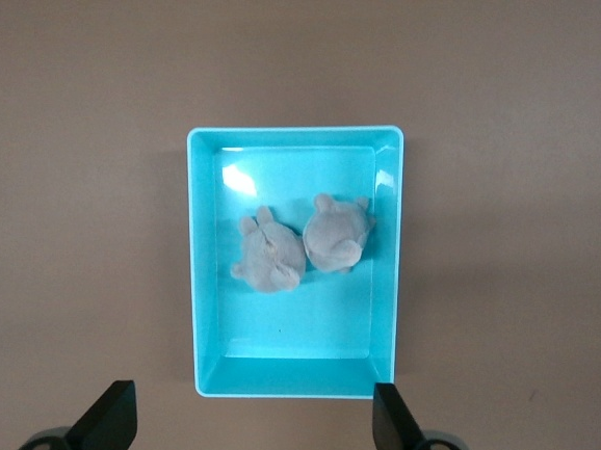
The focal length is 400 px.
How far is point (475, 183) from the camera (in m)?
0.548
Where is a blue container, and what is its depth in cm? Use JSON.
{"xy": [316, 340], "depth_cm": 58.8}
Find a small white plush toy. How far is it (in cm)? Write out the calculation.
Pixel: (272, 264)
Endpoints: (264, 291), (276, 222)
Apparent span = √((276 - 264)² + (291 - 222)²) = 70 px
Real span ≈ 9.0 cm
Depth = focal length · real span / apparent span = 400 · 9.0 / 70 = 51.4 cm
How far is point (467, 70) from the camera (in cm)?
52.8
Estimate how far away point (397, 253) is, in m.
0.468
